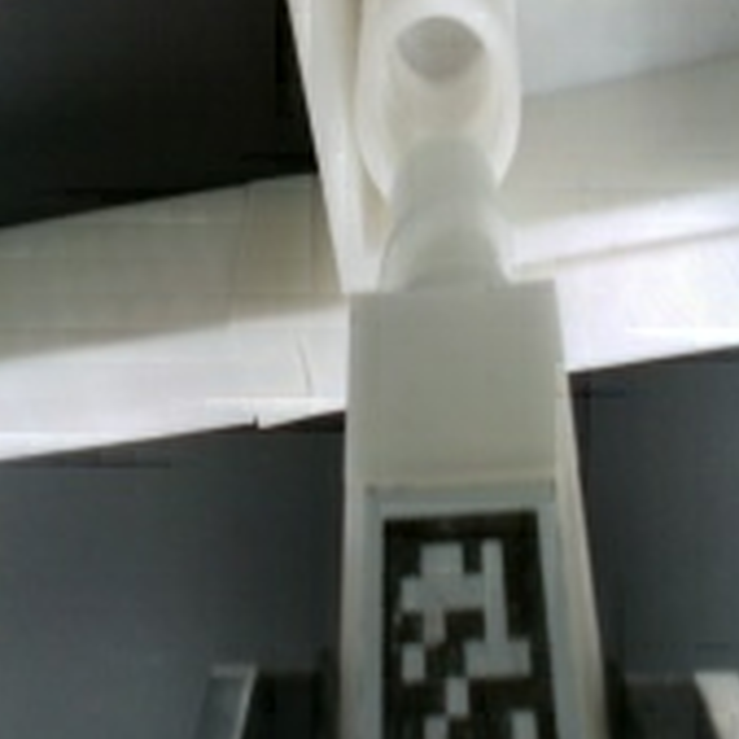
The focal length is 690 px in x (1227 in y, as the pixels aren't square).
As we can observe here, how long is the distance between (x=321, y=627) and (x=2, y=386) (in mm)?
136

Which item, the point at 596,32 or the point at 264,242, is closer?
the point at 596,32

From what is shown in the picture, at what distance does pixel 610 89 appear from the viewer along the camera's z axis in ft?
0.530

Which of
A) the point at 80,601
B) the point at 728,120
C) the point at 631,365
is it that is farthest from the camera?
the point at 80,601

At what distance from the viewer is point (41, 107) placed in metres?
0.184

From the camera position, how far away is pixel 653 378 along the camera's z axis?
0.694 feet

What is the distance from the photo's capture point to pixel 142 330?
0.573 ft

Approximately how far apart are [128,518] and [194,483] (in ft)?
0.096

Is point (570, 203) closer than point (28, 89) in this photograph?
Yes

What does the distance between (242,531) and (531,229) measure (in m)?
0.145

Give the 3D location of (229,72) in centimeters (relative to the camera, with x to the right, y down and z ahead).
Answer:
(-3.5, -4.2, 17.5)

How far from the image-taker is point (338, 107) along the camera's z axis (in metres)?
0.145

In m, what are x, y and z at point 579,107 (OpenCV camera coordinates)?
(0.050, -0.035, 0.162)

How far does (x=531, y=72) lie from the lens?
0.163 m

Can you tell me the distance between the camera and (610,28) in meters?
0.157

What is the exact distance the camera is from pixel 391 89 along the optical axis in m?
0.150

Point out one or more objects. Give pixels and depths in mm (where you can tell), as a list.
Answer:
- leg (461, 531)
- socket (448, 59): 155 mm

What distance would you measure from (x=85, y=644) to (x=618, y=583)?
0.218 meters
